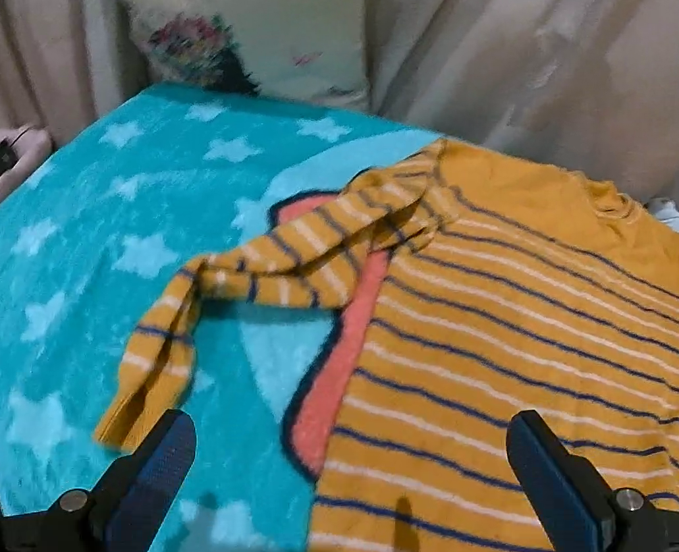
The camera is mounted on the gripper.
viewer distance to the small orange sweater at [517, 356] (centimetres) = 27.4
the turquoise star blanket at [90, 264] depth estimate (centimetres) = 30.5
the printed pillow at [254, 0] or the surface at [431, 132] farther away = surface at [431, 132]
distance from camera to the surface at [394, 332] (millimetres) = 278
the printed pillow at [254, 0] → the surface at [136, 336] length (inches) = 13.9
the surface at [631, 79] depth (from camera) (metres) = 0.346
